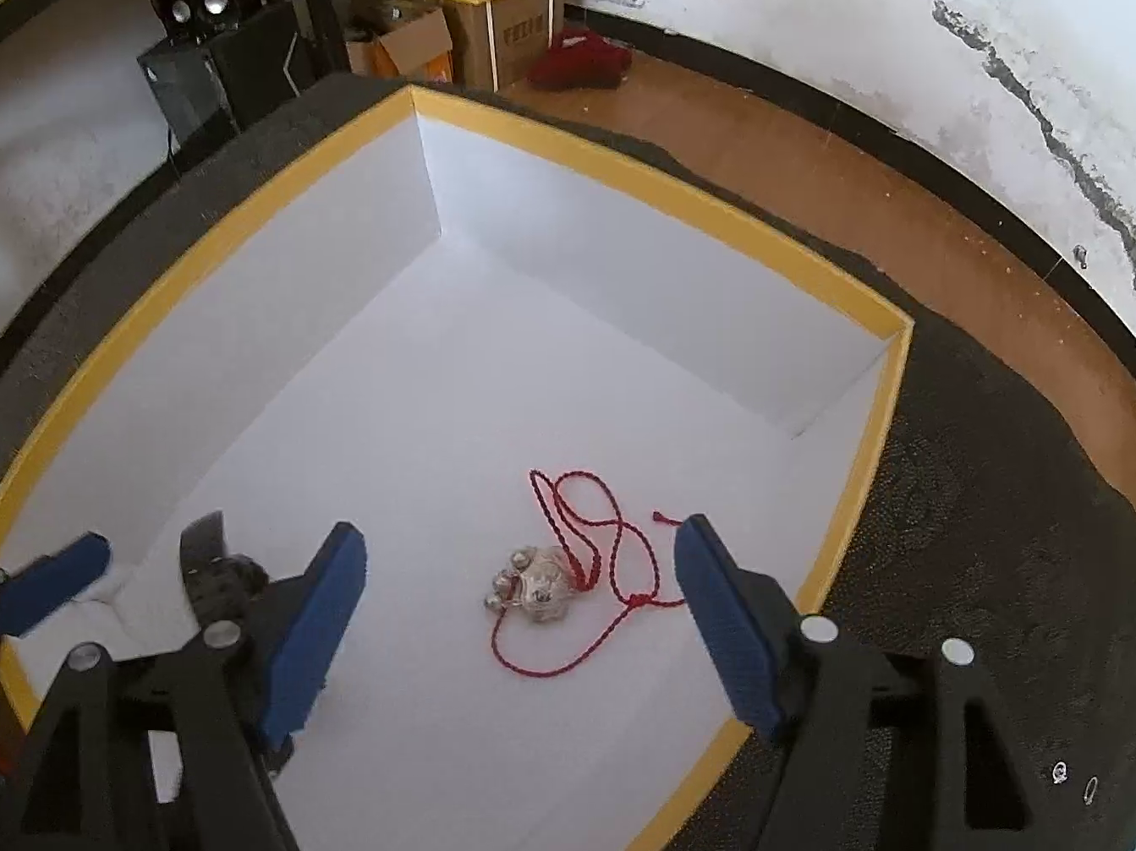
The silver pendant: how wide?
A. 3.4 cm
B. 6.6 cm
Answer: A. 3.4 cm
How far from the camera would you say the box near (x=503, y=35) is?
A. 153.9 cm
B. 103.6 cm
Answer: B. 103.6 cm
Estimate depth: the silver pendant.
A. 8.4 cm
B. 5.3 cm
C. 13.2 cm
D. 21.0 cm
Answer: D. 21.0 cm
